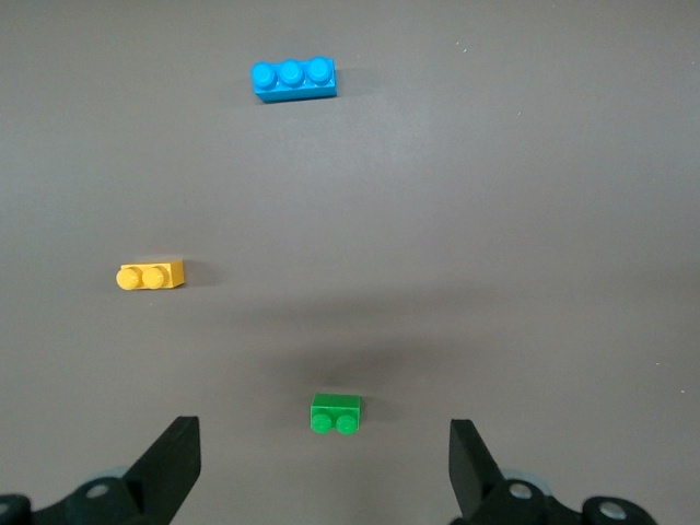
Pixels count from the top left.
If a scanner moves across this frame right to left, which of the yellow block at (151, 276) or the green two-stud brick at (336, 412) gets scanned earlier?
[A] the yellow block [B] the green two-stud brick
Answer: B
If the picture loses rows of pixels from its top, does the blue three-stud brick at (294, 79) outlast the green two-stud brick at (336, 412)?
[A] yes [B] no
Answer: B
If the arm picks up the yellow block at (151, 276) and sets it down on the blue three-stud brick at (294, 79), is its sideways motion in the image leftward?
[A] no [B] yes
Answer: A
